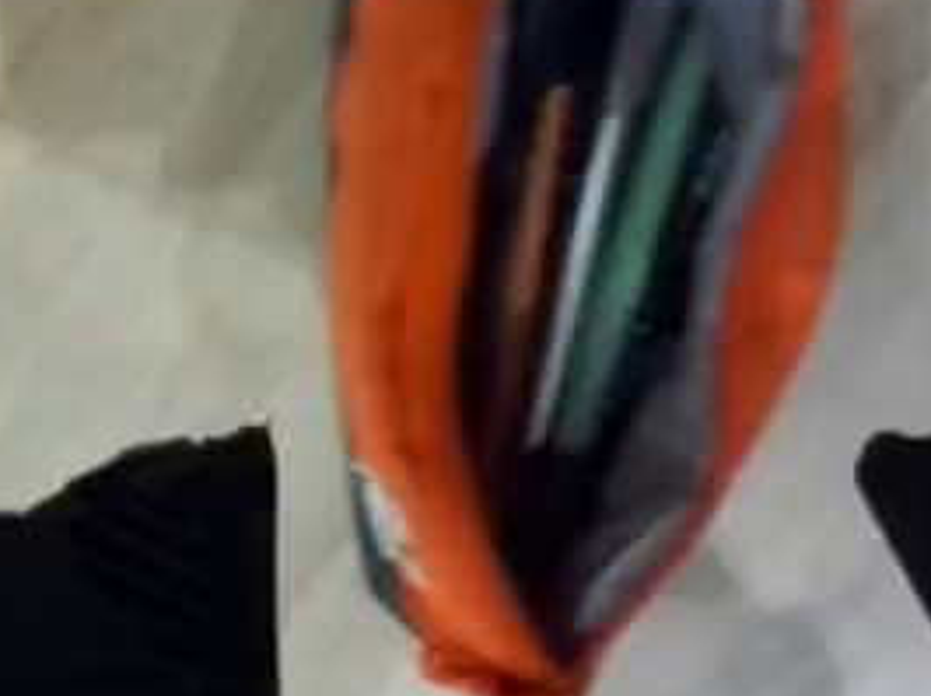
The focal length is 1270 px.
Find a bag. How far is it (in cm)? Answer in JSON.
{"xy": [593, 22], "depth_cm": 27.7}
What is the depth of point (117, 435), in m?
0.363
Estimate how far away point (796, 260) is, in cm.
26.6
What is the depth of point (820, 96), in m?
0.248
